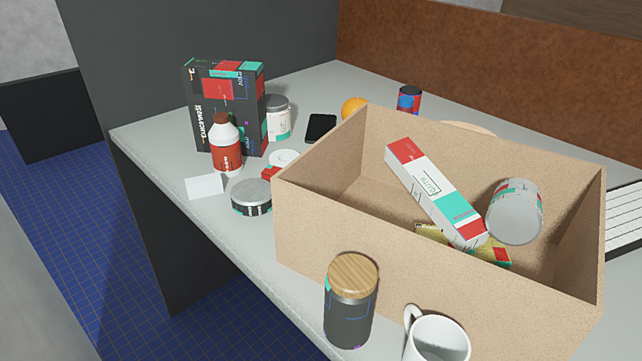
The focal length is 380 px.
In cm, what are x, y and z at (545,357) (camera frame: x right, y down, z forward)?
(25.2, 19.9, 42.8)

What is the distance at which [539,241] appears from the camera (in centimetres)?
67.5

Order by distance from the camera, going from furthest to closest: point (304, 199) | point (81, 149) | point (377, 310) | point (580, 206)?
1. point (81, 149)
2. point (580, 206)
3. point (377, 310)
4. point (304, 199)

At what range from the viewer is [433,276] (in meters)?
0.46

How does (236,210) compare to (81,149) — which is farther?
(81,149)

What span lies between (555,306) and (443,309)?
127 mm

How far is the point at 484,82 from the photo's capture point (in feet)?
3.47

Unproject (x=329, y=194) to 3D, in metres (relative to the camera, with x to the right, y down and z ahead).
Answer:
(0.015, 0.026, 0.714)

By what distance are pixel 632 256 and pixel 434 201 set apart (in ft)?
1.29

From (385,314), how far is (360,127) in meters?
0.35

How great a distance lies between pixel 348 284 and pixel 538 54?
0.82m

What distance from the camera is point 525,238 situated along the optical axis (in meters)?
0.48

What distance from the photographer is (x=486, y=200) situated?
69.7 centimetres

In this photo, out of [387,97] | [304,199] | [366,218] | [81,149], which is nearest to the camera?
[366,218]

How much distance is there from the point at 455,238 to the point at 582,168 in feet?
0.78

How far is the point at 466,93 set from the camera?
3.636ft

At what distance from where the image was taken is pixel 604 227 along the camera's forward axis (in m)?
0.46

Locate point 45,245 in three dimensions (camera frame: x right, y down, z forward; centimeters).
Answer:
(-124.1, 29.2, 171.7)

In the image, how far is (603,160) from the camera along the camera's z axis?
901mm

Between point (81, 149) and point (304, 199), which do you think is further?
point (81, 149)

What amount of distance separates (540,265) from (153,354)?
1.26m

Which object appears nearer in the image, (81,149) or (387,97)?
(387,97)

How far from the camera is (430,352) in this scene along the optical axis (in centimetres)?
50.3
